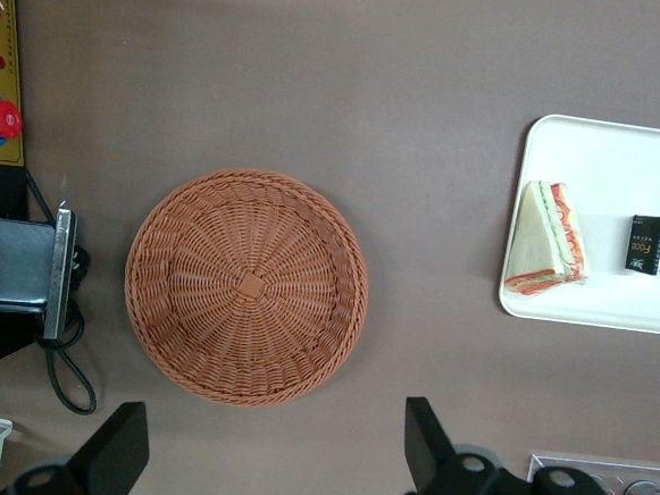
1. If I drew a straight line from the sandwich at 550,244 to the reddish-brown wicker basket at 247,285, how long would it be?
371 mm
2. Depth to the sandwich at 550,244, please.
504 mm
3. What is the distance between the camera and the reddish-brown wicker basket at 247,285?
569 mm
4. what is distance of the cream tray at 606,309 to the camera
591 mm
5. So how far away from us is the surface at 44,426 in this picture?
609 mm
